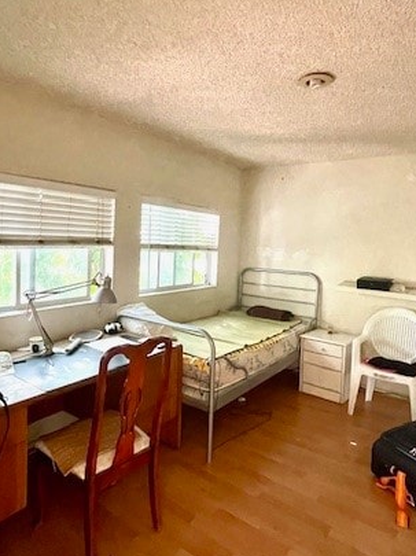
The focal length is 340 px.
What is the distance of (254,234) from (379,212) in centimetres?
138

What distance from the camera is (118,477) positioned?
65.9 inches

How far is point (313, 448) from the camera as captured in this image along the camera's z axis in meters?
2.52

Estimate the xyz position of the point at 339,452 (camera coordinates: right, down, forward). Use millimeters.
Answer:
(934, 1212, 2479)

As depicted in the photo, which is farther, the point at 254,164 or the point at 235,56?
the point at 254,164

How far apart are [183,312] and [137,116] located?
1881 mm

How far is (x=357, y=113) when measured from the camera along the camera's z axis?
2231mm

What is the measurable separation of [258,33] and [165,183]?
1782 mm

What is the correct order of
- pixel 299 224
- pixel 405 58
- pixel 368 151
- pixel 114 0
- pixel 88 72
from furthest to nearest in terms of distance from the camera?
pixel 299 224
pixel 368 151
pixel 88 72
pixel 405 58
pixel 114 0

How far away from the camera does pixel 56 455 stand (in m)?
1.66

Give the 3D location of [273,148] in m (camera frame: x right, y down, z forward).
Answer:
(0.63, -1.24, 3.17)

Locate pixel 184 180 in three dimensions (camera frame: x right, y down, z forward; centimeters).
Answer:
(-22, -96, 328)

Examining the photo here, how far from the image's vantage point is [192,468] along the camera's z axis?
2270mm

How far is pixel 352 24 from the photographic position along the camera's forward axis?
1308mm

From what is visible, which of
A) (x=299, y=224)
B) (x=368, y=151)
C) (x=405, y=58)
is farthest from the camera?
(x=299, y=224)

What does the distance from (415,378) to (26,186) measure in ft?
10.3

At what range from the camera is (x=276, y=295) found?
13.1 ft

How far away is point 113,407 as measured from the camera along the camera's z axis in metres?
2.29

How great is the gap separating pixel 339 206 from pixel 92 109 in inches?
99.0

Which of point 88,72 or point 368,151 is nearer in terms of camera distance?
point 88,72

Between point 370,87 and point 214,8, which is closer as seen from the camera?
point 214,8

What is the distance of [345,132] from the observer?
103 inches

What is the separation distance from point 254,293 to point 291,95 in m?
2.50
